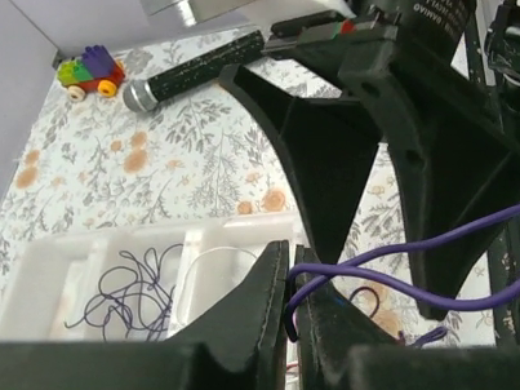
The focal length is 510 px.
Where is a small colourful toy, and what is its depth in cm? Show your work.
Position in the image: (96, 71)
Endpoints: (80, 57), (106, 97)
Span in the image = sqrt((106 - 80)^2 + (97 - 57)^2) = 48 px
Real span ≈ 7.2 cm
Depth = focal length * real span / span in the image = 510 * 7.2 / 48 = 76.5 cm
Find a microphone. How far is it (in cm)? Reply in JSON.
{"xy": [142, 94], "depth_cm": 74.8}
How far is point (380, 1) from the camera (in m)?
0.21
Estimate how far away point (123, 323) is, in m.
0.58
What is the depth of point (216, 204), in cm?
65.3
